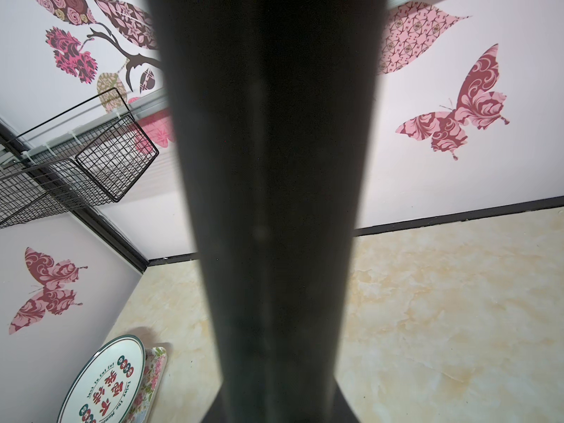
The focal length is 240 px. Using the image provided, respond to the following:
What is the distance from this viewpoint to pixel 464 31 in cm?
35.7

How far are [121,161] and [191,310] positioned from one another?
0.37 meters

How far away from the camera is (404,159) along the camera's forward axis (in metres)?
0.50

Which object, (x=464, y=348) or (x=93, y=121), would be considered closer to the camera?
(x=464, y=348)

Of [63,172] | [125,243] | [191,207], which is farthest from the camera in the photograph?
[125,243]

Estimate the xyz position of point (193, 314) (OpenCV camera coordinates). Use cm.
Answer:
(-22.2, 24.0, 59.8)

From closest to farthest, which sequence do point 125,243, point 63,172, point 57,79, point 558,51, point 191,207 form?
point 191,207, point 558,51, point 57,79, point 63,172, point 125,243

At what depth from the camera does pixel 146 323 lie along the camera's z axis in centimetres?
63.4

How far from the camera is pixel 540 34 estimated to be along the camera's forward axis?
1.153 feet

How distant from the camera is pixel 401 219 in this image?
0.59 metres

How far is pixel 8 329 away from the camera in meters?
0.51

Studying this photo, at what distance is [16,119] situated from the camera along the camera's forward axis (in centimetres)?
50.2

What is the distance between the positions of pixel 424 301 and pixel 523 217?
264 millimetres

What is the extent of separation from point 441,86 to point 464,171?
0.616 ft

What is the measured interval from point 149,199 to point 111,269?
0.906 ft

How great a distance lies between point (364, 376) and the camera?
15.45 inches

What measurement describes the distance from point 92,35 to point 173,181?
30.2cm

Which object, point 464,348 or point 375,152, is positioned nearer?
point 464,348

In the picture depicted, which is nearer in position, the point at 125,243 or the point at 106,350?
the point at 106,350

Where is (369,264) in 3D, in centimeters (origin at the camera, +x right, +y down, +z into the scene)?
(18.9, 10.7, 52.1)

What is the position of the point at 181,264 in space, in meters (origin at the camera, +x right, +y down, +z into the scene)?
(-0.316, 0.153, 0.744)

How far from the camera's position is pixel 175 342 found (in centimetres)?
56.2

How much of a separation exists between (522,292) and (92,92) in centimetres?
84.2
